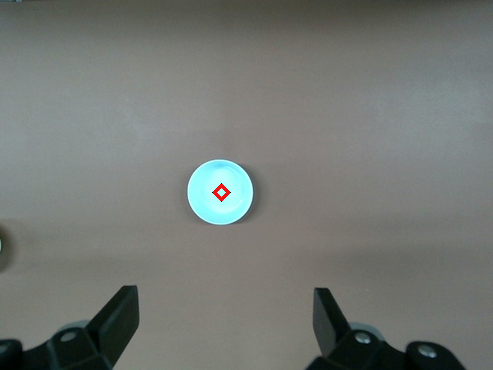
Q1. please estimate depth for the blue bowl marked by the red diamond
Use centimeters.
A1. 58.3

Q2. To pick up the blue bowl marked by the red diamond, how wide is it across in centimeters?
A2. 12.6

